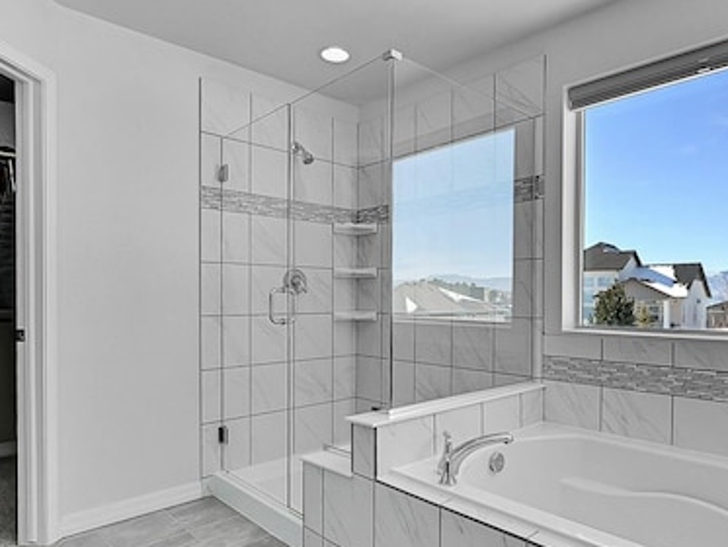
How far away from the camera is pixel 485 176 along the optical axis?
8.23 feet

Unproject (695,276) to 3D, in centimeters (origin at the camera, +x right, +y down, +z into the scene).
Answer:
(141, 2, 218)

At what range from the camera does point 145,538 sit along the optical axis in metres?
2.45

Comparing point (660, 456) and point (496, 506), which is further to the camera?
point (660, 456)

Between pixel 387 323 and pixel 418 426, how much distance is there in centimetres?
50

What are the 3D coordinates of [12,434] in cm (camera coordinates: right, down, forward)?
(-243, 113, 386)

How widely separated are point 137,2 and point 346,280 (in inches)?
61.0

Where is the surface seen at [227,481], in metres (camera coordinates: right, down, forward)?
(-0.72, 1.11, 2.85)

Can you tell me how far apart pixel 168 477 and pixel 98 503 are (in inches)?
13.5

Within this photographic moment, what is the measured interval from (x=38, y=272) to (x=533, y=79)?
2.47m

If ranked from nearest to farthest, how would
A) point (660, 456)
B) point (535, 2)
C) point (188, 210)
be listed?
point (660, 456) → point (535, 2) → point (188, 210)

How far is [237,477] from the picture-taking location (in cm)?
290

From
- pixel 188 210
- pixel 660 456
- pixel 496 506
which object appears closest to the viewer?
pixel 496 506

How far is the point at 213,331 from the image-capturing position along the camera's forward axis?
9.91 ft

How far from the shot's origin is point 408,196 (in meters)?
2.30

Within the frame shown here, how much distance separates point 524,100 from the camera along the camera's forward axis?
2678 millimetres

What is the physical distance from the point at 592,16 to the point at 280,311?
209 cm

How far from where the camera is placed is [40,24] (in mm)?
2476

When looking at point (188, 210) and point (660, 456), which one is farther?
point (188, 210)

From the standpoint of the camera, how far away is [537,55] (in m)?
2.68

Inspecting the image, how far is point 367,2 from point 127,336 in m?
1.94

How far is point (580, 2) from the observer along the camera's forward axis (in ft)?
7.86

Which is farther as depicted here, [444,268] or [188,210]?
[188,210]
